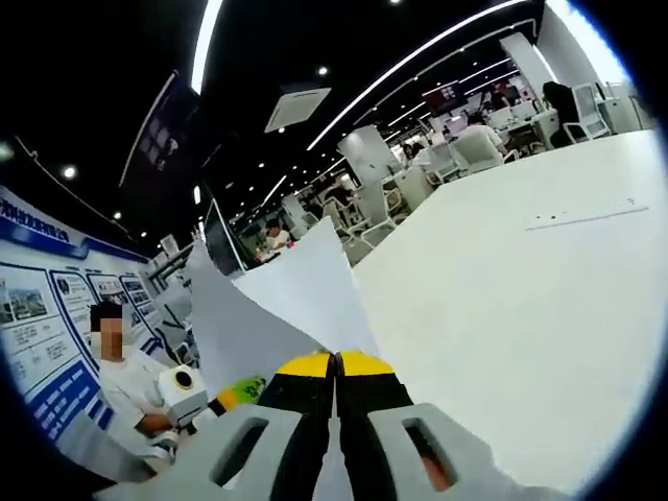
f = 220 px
Operator: If I'm looking through this camera, how far away is the point at [372, 148]? Round it. Reply in plain English.
Robot: The distance between the lens and the point at [372, 148] is 485 cm.
Operator: is the point at [288, 334] behind the point at [516, 281] depth-wise
Robot: No.
Operator: camera to the point at [164, 170] distance pls
Round it. Reply in plain English.
Robot: In this image, the depth of the point at [164, 170] is roughly 57 cm.
Operator: Judging from the image, how far is the point at [288, 334] from the point at [164, 170]? Round it. Reply in plain English.
Robot: Going straight from the point at [288, 334] to the point at [164, 170] covers 79 cm.
Operator: The point at [449, 241] vs the point at [157, 331], which is nearer the lens? Reply in plain English.
Robot: In the depth comparison of the point at [449, 241] and the point at [157, 331], the closer one is the point at [449, 241].
Operator: Roughly how far is the point at [449, 241] from the point at [157, 331] in the actual scene? Round it. Reply in plain English.
Robot: A straight line from the point at [449, 241] to the point at [157, 331] would be 297 cm long.
